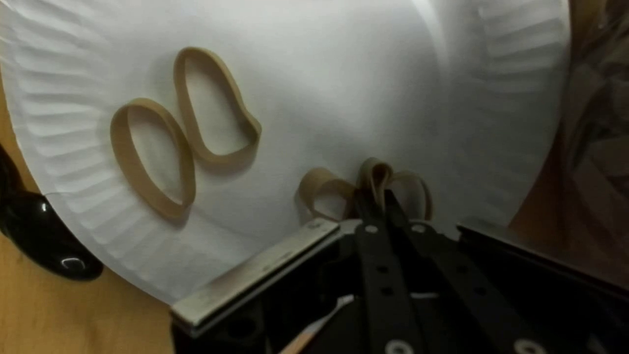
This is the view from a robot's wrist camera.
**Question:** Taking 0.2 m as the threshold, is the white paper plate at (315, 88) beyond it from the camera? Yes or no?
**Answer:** no

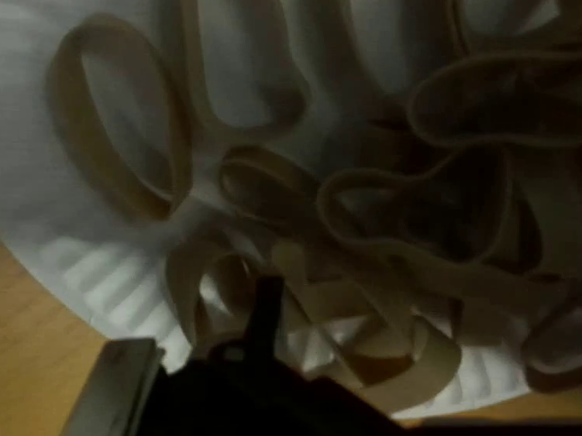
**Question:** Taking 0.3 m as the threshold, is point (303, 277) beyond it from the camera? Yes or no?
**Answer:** no

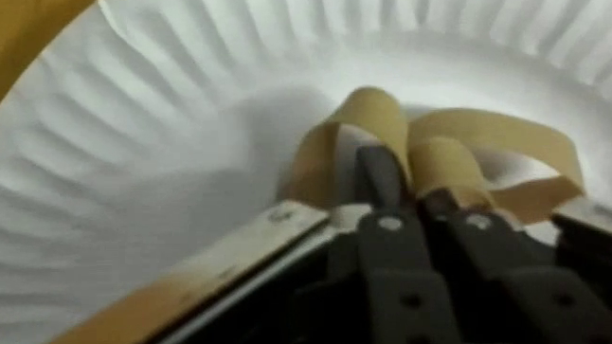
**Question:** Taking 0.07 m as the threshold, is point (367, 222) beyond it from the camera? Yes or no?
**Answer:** yes

